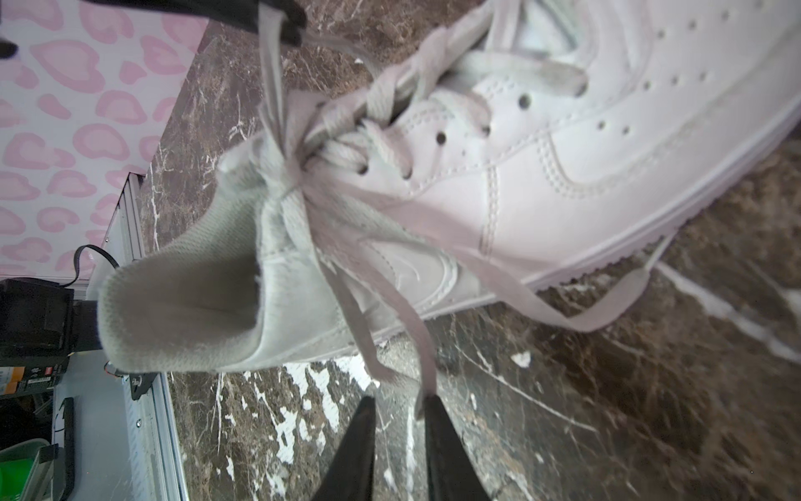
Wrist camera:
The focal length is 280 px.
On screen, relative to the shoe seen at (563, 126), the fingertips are lower.
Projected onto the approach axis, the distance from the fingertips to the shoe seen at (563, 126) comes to 1.0 inches.
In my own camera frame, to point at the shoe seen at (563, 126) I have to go up.
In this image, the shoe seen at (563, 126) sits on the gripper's right.
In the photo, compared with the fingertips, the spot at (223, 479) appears lower.
